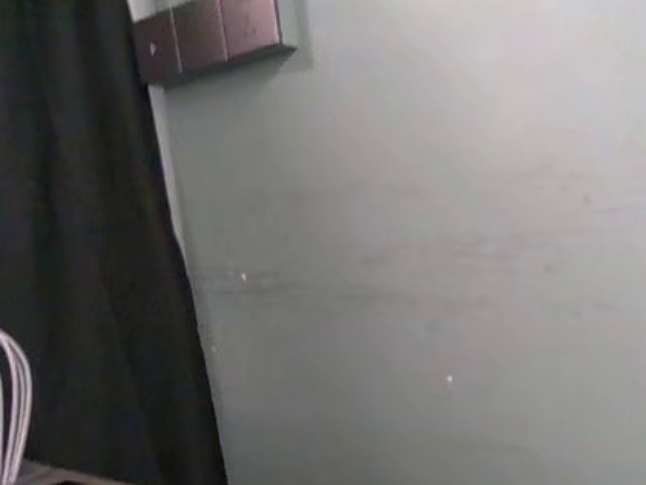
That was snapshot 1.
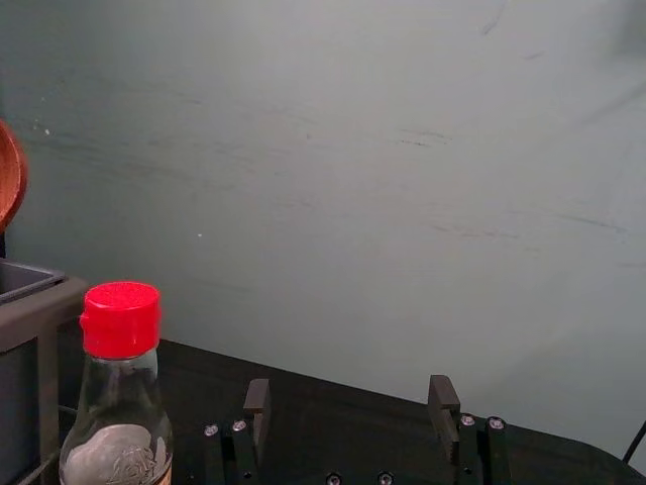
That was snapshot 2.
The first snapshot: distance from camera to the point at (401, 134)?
around 73 cm

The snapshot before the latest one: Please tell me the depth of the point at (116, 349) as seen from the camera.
around 92 cm

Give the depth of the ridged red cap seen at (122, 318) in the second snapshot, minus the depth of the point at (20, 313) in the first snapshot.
-69 cm

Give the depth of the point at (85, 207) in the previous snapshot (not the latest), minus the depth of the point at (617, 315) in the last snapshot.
24 cm

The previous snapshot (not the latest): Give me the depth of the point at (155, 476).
around 96 cm

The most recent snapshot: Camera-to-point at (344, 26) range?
around 61 cm

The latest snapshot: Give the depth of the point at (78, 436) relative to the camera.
around 18 cm

